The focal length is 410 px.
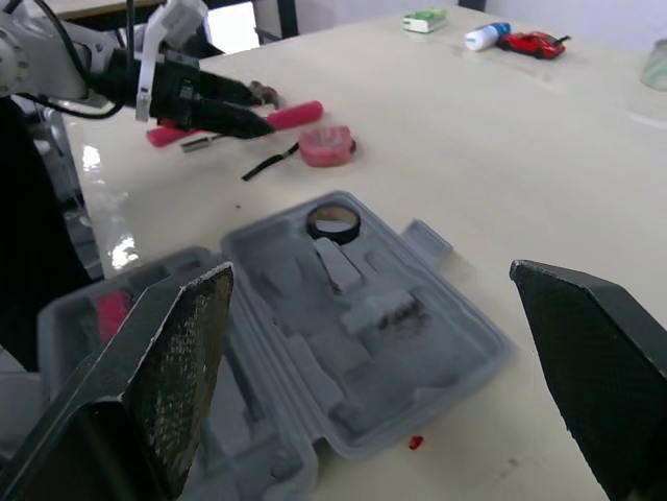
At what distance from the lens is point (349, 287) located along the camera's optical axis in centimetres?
29.9

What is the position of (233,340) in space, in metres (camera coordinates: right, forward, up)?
(-0.065, 0.270, -0.059)

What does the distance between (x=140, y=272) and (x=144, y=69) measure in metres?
0.180

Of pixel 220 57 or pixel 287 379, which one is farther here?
pixel 220 57

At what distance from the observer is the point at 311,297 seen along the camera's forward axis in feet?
0.952

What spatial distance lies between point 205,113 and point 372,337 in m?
0.265

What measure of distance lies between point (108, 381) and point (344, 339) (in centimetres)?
21.4

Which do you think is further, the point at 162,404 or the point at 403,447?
the point at 403,447

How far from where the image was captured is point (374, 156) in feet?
1.476

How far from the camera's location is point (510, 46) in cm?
67.5

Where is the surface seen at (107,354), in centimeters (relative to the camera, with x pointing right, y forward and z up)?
(-3.3, 6.1, -1.5)

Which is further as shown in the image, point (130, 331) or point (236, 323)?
point (236, 323)

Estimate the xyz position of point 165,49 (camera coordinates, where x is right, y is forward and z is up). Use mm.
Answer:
(-153, 371, 183)

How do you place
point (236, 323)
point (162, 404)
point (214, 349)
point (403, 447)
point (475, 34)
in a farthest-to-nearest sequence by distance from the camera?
point (475, 34) > point (236, 323) > point (403, 447) > point (214, 349) > point (162, 404)

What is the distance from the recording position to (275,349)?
26.0cm

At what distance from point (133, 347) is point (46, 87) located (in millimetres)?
381

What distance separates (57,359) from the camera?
24.4cm

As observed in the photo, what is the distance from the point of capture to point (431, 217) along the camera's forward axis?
1.190 ft

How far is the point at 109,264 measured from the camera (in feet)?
1.150

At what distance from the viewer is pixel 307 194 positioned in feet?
1.324

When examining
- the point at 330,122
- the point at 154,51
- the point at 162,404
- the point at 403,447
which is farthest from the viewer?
the point at 330,122

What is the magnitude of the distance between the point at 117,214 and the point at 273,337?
0.778 ft

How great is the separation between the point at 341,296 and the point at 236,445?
11.8 cm
